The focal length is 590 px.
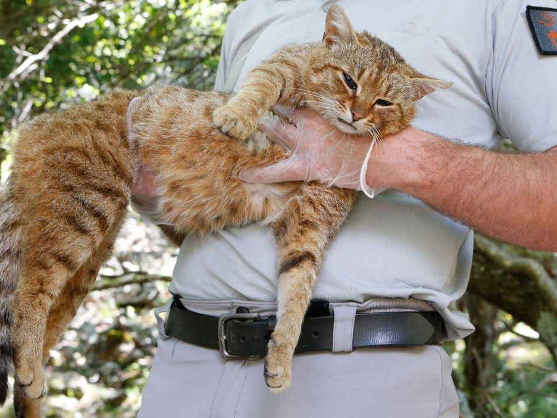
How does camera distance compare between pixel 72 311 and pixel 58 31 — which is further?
pixel 58 31

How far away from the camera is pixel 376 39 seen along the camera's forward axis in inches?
91.4

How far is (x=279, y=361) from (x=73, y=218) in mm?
1016

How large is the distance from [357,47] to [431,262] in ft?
2.99

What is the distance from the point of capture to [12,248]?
8.03 feet

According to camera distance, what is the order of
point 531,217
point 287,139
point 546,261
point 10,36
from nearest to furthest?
1. point 531,217
2. point 287,139
3. point 546,261
4. point 10,36

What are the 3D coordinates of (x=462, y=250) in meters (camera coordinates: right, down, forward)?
(0.69, 0.16, 2.22)

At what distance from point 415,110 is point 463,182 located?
50 centimetres

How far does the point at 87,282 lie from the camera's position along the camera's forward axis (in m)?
2.66

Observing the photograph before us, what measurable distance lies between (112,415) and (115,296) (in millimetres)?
1641

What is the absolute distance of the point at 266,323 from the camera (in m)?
2.03

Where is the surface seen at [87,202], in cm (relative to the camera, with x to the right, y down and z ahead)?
(-77, -3, 236)

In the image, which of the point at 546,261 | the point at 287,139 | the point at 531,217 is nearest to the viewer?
the point at 531,217

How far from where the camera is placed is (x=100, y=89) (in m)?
5.22

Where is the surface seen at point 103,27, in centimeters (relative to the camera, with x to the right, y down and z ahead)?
(-162, -168, 540)

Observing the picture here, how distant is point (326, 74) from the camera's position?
238 centimetres

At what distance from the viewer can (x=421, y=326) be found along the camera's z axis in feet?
6.23

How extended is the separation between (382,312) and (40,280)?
1.32m

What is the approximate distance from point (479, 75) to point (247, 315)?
3.80 feet

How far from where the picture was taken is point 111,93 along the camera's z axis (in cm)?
282

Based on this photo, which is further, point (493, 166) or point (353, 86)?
point (353, 86)

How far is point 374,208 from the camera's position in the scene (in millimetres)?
2089

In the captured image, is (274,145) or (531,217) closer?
(531,217)
